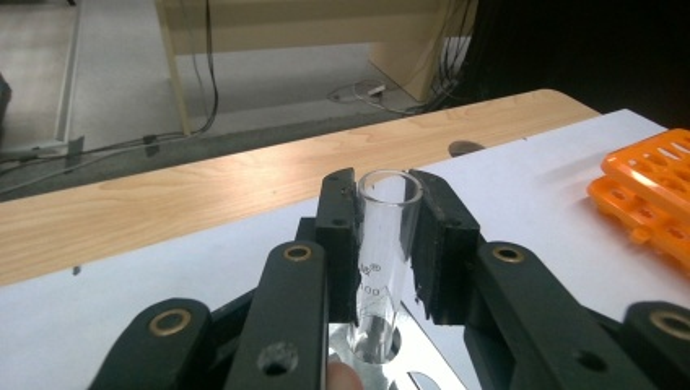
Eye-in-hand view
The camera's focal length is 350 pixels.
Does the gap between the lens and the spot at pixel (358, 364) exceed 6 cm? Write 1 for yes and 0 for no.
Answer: 1
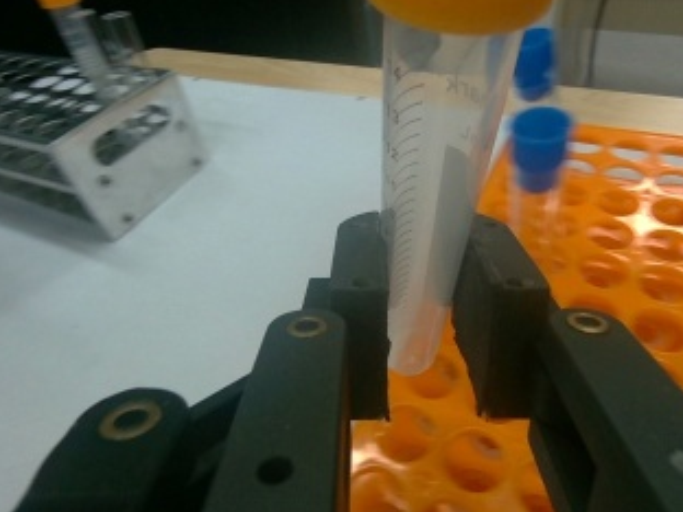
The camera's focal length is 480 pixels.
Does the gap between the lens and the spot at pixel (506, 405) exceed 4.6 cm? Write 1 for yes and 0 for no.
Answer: 1
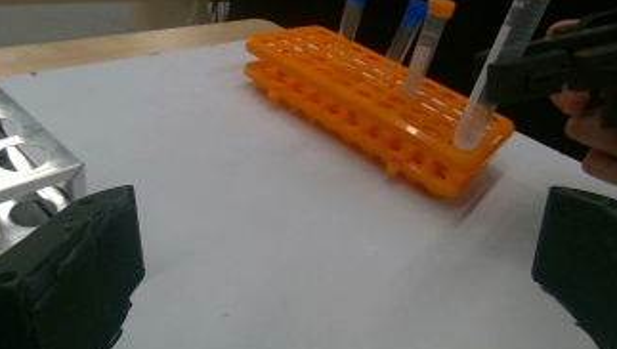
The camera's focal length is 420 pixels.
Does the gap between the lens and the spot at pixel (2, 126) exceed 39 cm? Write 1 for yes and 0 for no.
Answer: 0
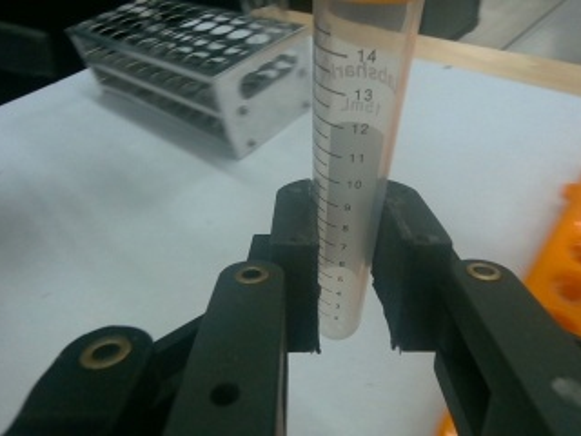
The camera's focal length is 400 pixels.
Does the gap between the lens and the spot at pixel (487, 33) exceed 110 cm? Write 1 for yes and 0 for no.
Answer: 1
